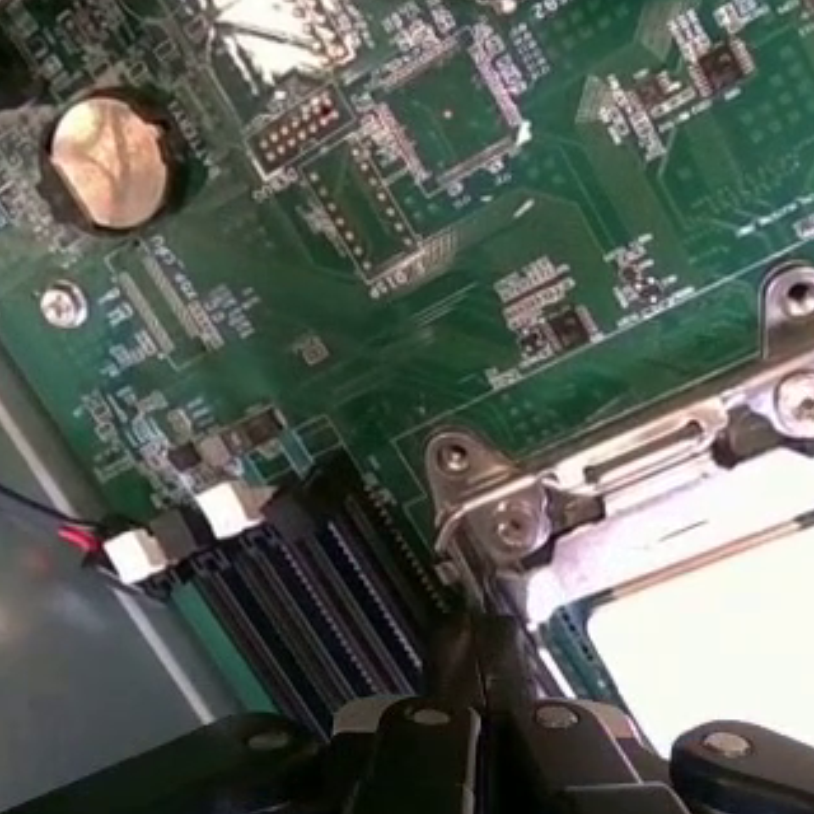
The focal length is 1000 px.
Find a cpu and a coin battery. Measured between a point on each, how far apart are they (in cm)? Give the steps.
Cpu: at (774, 639), depth ≈ 14.8 cm
Coin battery: at (108, 161), depth ≈ 15.3 cm
Difference across the image ≈ 12.3 cm
Depth difference = 15.3 - 14.8 = 0.5 cm
Total distance = √(difference across the image² + depth difference²) = √(12.3² + 0.5²) = 12.3 cm
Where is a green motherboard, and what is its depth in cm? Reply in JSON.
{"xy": [420, 141], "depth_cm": 14.5}
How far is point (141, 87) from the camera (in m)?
0.154
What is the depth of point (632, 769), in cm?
10.2
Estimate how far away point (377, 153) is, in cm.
14.7
